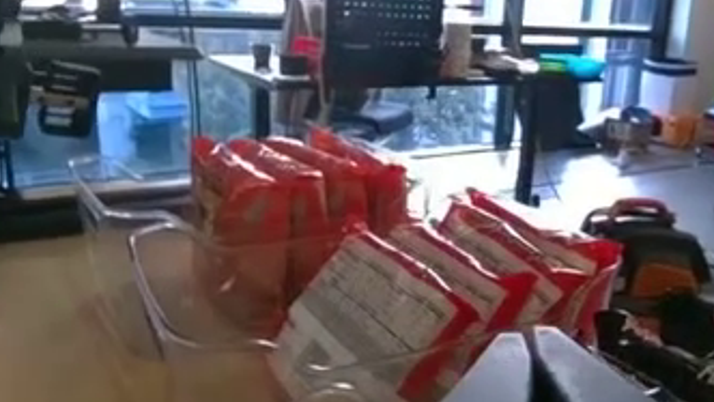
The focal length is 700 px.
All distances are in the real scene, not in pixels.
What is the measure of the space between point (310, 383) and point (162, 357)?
0.150 meters

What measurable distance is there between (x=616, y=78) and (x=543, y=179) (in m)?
1.414

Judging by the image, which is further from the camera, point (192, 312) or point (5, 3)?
point (5, 3)

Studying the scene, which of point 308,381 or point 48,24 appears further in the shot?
point 48,24

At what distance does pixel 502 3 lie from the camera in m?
4.577

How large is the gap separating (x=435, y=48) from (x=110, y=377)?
2.391 meters

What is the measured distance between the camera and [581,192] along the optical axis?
4.060m

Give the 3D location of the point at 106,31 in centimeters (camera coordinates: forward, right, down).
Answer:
(109.3, -35.6, -24.5)

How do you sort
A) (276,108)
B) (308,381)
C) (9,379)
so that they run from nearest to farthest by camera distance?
(308,381)
(9,379)
(276,108)

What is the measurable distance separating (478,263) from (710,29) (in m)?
5.330

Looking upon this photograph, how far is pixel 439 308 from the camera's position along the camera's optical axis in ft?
1.173

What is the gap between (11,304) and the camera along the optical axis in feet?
1.900

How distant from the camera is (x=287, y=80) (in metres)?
2.732

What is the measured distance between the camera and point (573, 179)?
430.5cm

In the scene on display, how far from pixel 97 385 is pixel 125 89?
0.679 m

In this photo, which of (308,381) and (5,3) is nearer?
(308,381)

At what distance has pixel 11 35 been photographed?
22.68 inches

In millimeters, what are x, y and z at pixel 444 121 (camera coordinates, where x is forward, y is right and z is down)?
(4431, 568, -503)

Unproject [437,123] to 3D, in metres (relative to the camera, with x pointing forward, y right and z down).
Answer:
(4.413, 0.524, -0.486)

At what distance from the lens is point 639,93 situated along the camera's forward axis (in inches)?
204.28

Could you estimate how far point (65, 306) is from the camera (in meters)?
0.575

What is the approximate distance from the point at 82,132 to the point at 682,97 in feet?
17.017

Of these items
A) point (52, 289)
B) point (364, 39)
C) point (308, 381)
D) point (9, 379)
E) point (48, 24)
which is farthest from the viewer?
point (364, 39)
